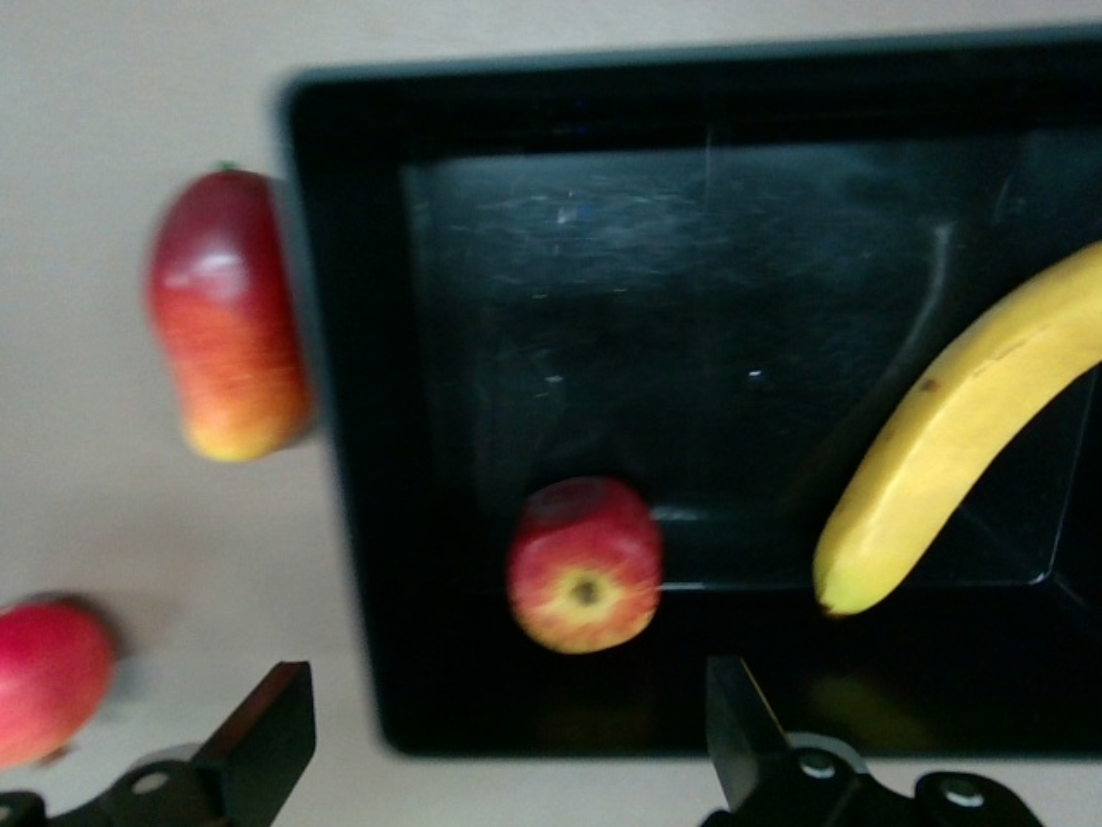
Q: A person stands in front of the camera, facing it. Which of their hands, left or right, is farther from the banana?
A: Right
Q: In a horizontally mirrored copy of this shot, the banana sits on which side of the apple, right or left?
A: Left
